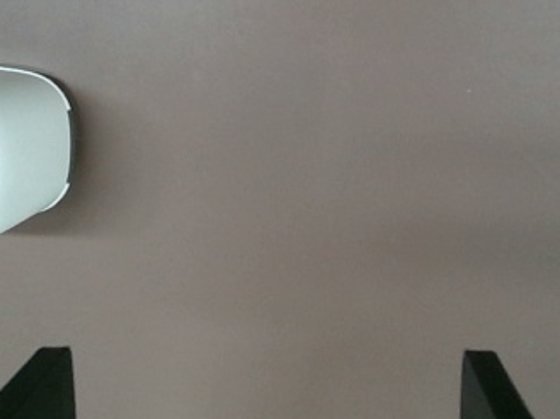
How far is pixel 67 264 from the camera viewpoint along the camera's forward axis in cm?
67.0

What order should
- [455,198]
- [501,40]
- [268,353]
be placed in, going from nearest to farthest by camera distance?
[501,40] < [455,198] < [268,353]

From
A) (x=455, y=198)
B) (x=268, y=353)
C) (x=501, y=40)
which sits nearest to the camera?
(x=501, y=40)

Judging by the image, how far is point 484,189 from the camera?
628 millimetres

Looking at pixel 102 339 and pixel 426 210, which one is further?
pixel 102 339

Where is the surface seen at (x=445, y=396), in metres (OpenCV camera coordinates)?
(0.167, 0.187, 0.680)

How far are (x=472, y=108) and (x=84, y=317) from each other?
43.3 centimetres

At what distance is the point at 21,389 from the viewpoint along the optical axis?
13.8 centimetres

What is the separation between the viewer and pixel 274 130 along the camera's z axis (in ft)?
2.052

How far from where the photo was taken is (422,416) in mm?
687

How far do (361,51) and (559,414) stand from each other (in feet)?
1.368

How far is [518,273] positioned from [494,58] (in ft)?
0.692

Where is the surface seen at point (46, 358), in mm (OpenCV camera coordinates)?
(-52, 33, 154)

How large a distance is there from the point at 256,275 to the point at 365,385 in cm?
15.8

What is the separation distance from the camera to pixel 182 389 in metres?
0.694

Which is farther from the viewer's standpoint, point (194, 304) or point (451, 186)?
point (194, 304)

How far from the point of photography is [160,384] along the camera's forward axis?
694 mm

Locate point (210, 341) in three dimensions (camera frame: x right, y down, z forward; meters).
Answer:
(-0.069, 0.130, 0.680)

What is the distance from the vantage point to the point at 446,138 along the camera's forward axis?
618mm

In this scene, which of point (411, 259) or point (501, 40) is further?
point (411, 259)

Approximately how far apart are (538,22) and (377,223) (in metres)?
0.242

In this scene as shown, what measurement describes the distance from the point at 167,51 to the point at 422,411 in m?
0.437

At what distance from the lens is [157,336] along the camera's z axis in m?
0.682
